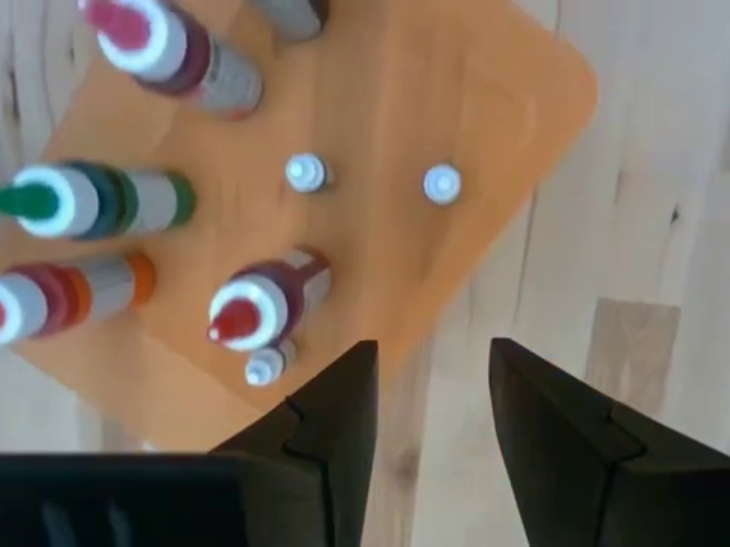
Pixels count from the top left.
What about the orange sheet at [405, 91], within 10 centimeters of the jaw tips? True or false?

false

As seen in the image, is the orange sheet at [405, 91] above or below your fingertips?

above

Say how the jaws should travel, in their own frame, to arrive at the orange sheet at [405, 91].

0.4 centimeters left, 6.0 centimeters up, 19.0 centimeters forward

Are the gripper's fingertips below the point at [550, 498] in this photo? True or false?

false

